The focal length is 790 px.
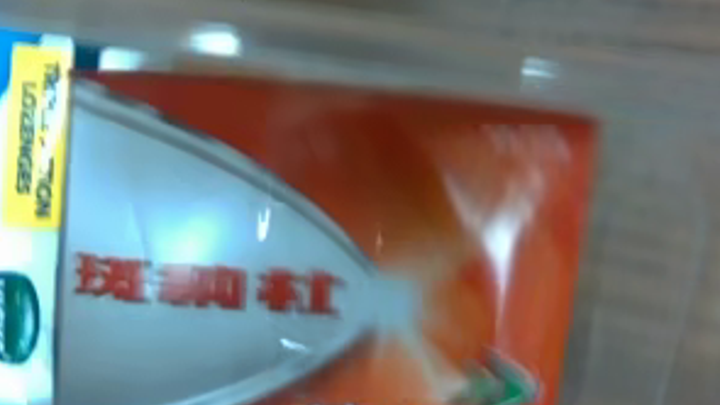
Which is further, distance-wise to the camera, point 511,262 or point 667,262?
point 667,262

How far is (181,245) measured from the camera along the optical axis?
104 mm

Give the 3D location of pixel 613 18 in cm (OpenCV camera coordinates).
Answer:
(5.1, -3.8, 17.3)

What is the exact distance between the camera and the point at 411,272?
0.105 meters

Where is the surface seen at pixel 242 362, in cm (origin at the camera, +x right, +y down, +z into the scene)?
(-1.6, 2.2, 10.6)

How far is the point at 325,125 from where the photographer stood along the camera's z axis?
10.3cm

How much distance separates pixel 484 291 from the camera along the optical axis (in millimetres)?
106

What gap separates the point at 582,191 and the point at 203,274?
0.050 meters

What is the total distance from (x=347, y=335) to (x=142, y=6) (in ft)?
0.329

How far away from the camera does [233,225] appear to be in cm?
10.4

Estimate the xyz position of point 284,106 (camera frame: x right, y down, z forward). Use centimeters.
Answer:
(-1.0, -1.2, 10.3)

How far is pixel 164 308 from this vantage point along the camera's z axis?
105 mm

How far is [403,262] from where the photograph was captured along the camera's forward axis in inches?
4.14

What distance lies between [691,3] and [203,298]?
0.402 ft

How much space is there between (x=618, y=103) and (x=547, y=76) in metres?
0.016

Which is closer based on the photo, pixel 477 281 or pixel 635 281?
pixel 477 281

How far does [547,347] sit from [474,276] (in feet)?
0.045

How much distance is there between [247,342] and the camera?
0.348ft

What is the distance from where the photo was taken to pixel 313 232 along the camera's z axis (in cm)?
10.4

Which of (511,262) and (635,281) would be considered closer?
(511,262)

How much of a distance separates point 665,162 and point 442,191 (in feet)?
0.306
